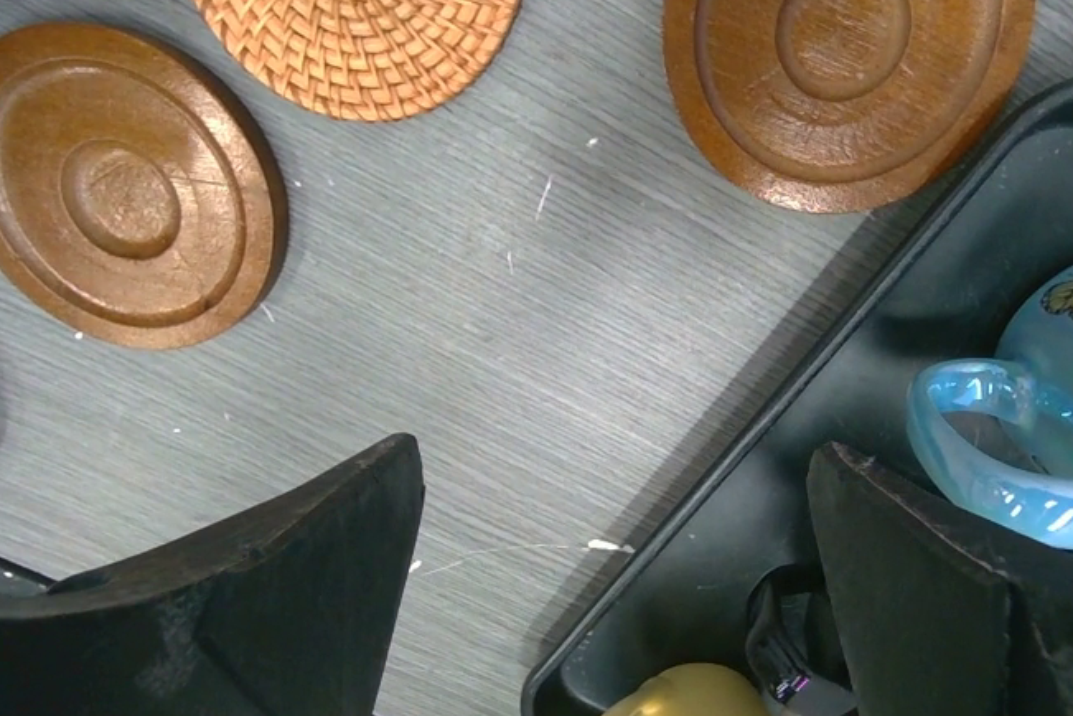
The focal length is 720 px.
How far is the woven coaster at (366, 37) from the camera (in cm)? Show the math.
True size ≈ 8.8 cm
Edge pixels: (223, 42), (501, 42)
Size in the image = 501 - 223 = 278 px
Depth = focal length × true size / size in the image = 720 × 8.8 / 278 = 22.8 cm
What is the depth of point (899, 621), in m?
0.10
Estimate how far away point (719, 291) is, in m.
0.26
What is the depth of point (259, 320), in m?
0.27
